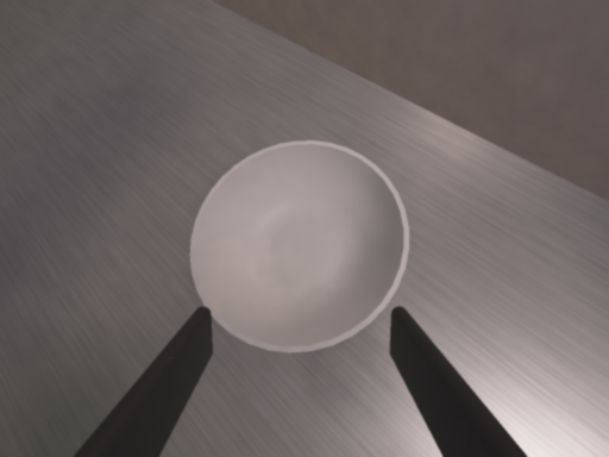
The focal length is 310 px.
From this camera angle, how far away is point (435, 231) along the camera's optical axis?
0.727 feet

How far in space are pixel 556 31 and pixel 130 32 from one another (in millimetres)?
593

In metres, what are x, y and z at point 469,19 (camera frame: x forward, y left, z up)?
(0.528, -0.283, 0.358)

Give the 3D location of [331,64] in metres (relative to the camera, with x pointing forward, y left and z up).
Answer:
(0.297, -0.026, 0.158)

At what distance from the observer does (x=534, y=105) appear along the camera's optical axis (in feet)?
1.85

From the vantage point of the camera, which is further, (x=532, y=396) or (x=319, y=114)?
(x=319, y=114)

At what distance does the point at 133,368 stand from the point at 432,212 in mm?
247

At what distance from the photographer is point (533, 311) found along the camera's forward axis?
0.19 m

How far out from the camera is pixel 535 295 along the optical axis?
196 millimetres

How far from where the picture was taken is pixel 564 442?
0.17m

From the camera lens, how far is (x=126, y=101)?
329 mm

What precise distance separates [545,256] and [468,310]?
0.207ft

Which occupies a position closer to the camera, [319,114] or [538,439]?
[538,439]

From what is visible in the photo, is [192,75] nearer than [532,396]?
No

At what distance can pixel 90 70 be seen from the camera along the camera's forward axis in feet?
1.18

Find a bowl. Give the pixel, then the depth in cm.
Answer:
(300, 246), 23.1 cm

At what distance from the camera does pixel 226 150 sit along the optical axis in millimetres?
281

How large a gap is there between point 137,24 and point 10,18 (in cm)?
22.3
